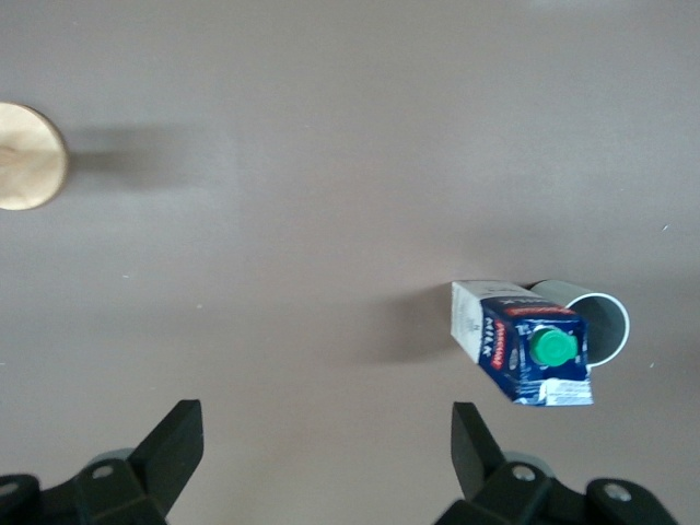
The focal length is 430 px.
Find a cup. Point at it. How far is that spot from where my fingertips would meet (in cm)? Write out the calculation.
Where the fingertips would meet: at (326, 427), depth: about 16.4 cm
Cup: at (606, 314), depth: about 49.0 cm
Forward = object depth - fingertip depth = 49.0 - 16.4 = 32.6 cm
Right of the fingertips: about 30.5 cm
Down from the fingertips: about -0.7 cm
Distance = sqrt(forward^2 + right^2 + down^2) = sqrt(32.6^2 + 30.5^2 + (-0.7)^2) = 44.6 cm
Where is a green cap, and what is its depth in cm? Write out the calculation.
Position in the image: (552, 347)
Edges: (529, 347), (576, 347)
Apparent size = 576 - 529 = 47 px
Actual size: about 3.9 cm
Distance from the camera = focal length * actual size / apparent size = 430 * 3.9 / 47 = 35.7 cm
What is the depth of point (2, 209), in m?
0.524
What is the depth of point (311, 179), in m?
0.524
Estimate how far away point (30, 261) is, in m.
0.534
